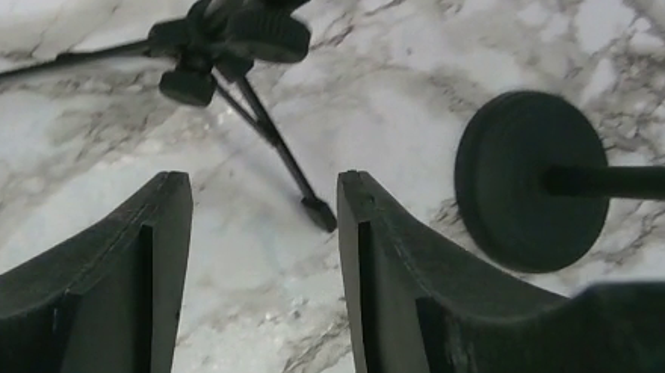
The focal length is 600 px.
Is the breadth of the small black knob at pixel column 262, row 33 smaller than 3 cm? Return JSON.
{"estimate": true}
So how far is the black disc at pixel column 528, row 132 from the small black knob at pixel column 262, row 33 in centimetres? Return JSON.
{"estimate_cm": 25.2}
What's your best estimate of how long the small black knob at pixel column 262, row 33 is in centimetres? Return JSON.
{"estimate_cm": 2.0}
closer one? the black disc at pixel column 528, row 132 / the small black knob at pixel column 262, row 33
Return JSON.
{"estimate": "small black knob"}
